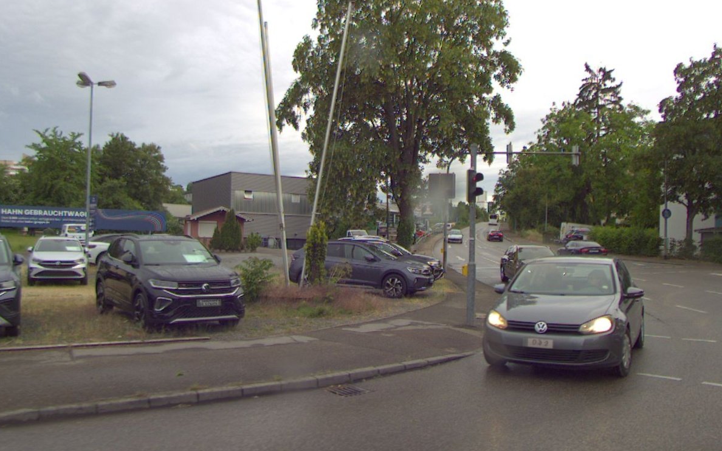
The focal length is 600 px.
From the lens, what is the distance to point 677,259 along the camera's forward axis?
34.5 metres

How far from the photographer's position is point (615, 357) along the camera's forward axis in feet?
26.1

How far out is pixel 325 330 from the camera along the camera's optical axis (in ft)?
31.8

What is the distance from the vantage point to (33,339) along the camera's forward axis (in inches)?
312

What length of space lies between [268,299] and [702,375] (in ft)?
26.6

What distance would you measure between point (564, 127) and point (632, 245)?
26308mm

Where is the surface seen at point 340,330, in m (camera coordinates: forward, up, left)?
(9.73, -1.65, 0.35)

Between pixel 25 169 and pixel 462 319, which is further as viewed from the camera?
pixel 25 169

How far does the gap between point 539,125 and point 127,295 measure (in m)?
68.3

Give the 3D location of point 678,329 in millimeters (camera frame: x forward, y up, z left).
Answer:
(11250, -1799, -5668)

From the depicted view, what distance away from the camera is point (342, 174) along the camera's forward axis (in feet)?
83.9

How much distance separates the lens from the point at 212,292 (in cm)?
943

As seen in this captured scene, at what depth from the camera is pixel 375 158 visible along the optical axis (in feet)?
89.1

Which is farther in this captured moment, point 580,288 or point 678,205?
point 678,205

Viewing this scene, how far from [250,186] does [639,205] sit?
131 ft

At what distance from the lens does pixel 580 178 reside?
70434 millimetres

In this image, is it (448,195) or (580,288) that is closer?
(580,288)

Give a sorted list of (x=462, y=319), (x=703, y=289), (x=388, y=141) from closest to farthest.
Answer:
(x=462, y=319), (x=703, y=289), (x=388, y=141)

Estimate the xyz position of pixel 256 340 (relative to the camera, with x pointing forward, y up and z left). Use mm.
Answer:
(8707, -1628, 1555)

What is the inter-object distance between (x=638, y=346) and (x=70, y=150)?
71.1 metres

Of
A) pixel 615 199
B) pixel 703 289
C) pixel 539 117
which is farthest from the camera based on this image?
pixel 539 117

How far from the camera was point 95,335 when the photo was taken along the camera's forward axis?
8.34 m

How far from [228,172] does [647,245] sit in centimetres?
4208
